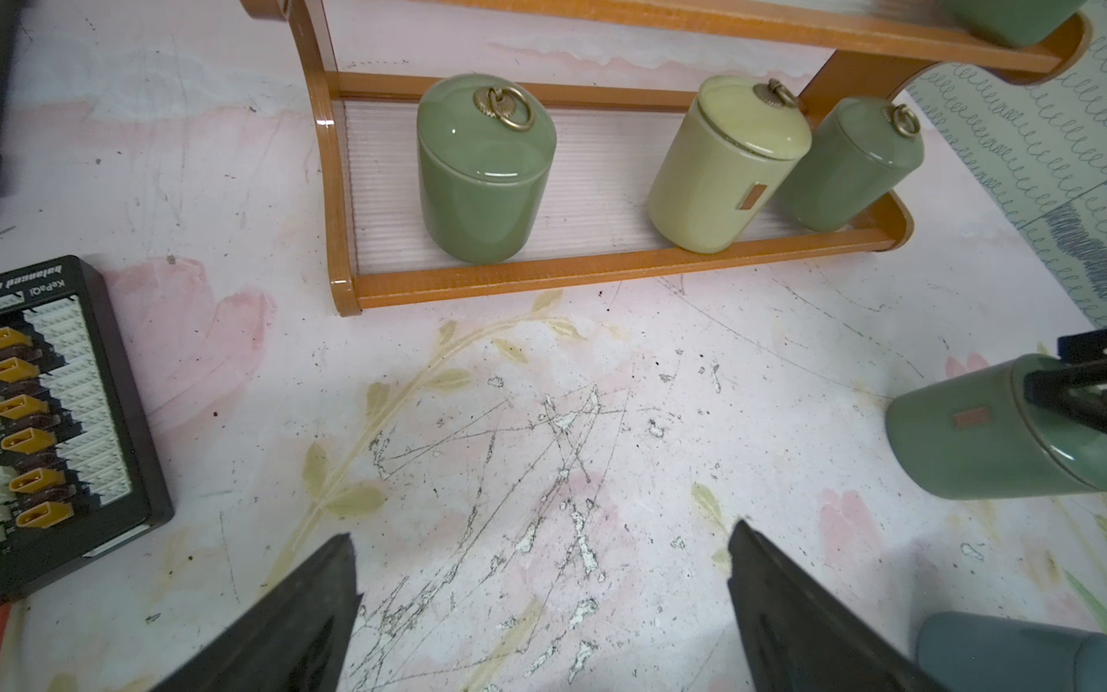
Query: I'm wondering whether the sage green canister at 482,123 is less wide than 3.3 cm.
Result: no
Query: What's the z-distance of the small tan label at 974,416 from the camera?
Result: 25.9 cm
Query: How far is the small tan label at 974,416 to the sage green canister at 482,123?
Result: 35.7 cm
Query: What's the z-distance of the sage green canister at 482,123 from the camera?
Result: 19.1 cm
